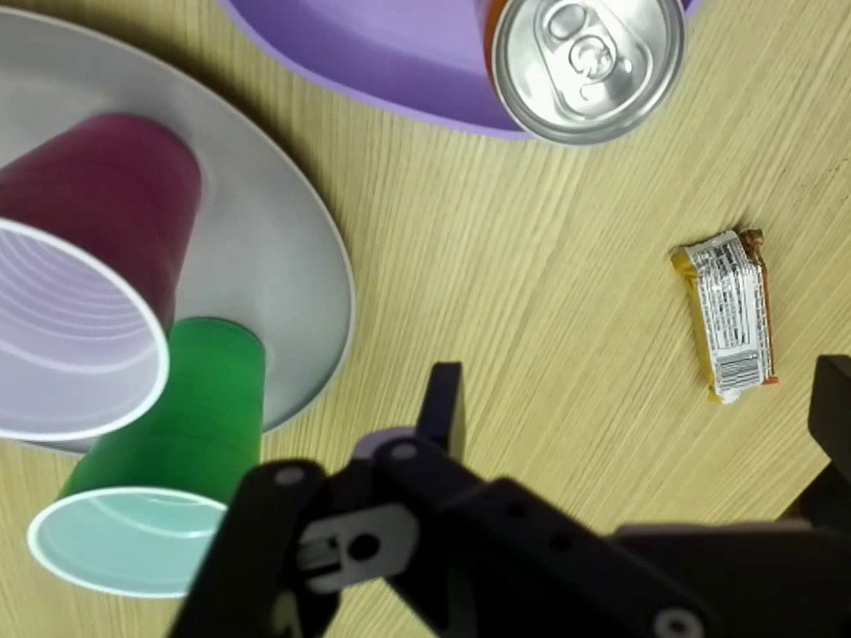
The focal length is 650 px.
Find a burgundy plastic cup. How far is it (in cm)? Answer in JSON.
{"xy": [67, 229], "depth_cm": 19.0}
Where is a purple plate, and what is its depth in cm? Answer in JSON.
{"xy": [390, 51], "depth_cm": 27.1}
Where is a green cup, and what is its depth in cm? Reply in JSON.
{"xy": [122, 534], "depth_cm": 31.4}
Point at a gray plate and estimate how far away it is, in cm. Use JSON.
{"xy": [35, 72], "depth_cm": 26.2}
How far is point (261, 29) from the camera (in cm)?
23.9
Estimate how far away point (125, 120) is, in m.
0.273
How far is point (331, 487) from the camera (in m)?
0.108
